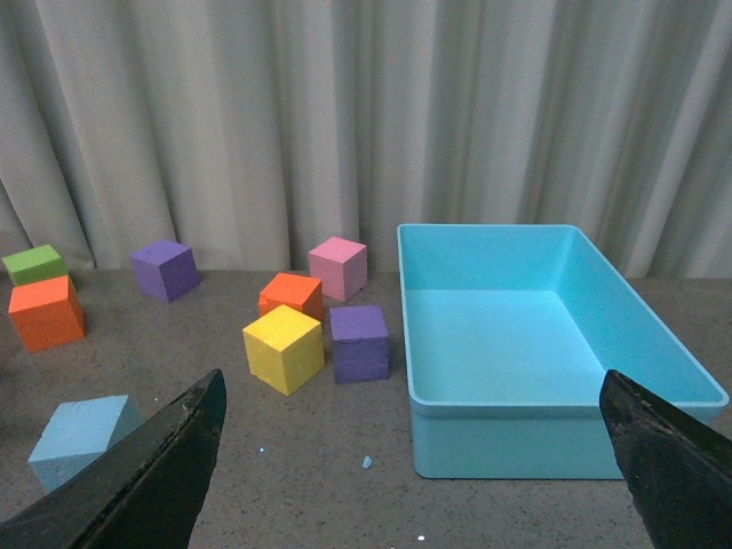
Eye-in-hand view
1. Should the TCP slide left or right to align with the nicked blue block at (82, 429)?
left
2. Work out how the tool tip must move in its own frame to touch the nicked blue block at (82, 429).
0.232m left, 0.210m down, 0.172m forward
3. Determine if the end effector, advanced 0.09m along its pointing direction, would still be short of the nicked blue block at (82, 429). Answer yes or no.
yes
